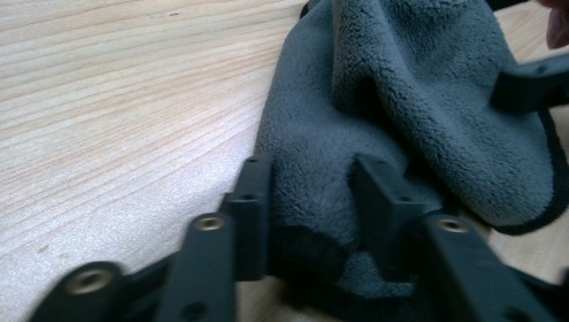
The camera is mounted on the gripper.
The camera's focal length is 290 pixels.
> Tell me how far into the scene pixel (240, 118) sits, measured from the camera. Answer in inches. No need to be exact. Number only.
6
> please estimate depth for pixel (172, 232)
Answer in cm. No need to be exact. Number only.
11
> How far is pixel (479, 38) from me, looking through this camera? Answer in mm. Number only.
113
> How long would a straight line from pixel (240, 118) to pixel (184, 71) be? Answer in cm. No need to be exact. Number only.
4
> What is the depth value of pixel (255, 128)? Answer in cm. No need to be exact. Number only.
14
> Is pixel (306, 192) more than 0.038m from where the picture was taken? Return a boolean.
true
